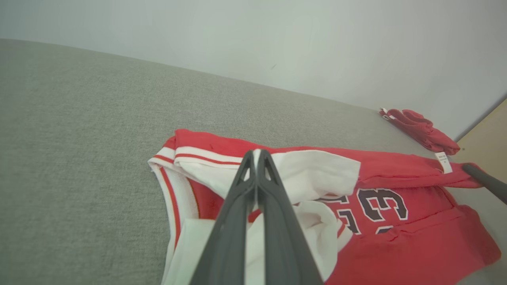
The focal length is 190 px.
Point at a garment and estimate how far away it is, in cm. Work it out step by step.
Position in the image: (410, 122)
Edges: (392, 108), (455, 153)
Apparent size = √((455 - 392)² + (153 - 108)²) = 77 px
Actual size ≈ 18.8 cm
Distance = focal length · actual size / apparent size = 190 · 18.8 / 77 = 46.4 cm
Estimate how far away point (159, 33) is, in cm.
45.2
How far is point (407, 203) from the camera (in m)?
0.259
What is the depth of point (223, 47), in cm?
50.8
